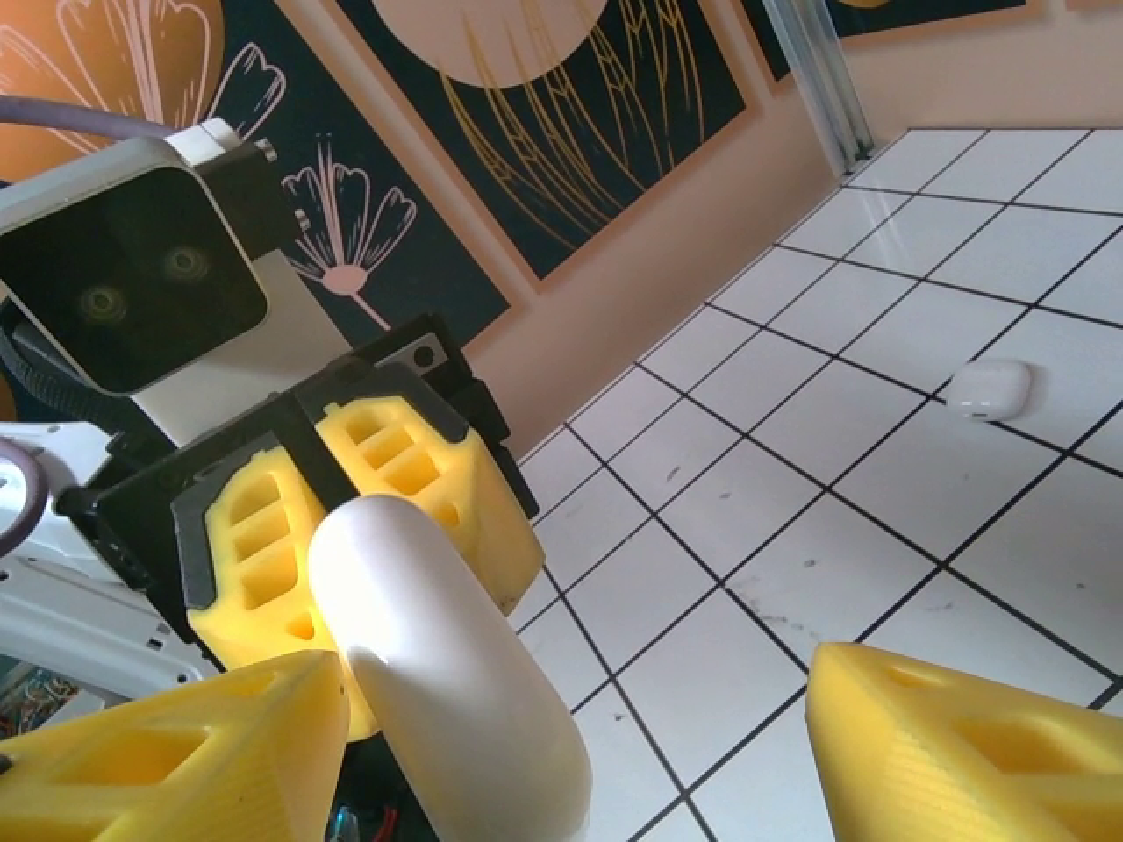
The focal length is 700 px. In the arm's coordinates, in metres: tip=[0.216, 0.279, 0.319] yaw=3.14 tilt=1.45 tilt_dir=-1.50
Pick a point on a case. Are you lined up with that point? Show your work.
Case: at (448, 676)
Going straight down, the gripper lands at: (576, 684)
Offset right in the picture ≈ -0.011 m
Offset up in the picture ≈ -0.003 m
Picture right, in the arm's axes = (cos(yaw), sin(yaw)) = (cos(3.14), sin(3.14)) = (-1.000, 0.002)
Picture up, in the arm's axes = (-sin(yaw), cos(yaw)) = (-0.002, -1.000)
Move = offset right · picture right + offset up · picture up = -0.011 · (-1.000, 0.002) + (-0.003) · (-0.002, -1.000) = (0.011, 0.003) m
Goal = tip + move = (0.216, 0.279) + (0.011, 0.003) = (0.227, 0.282) m
Length of the move = √(0.011² + 0.003²) = 0.011 m
Lined up (within 0.02 m)? 0.011 < 0.02, so yes
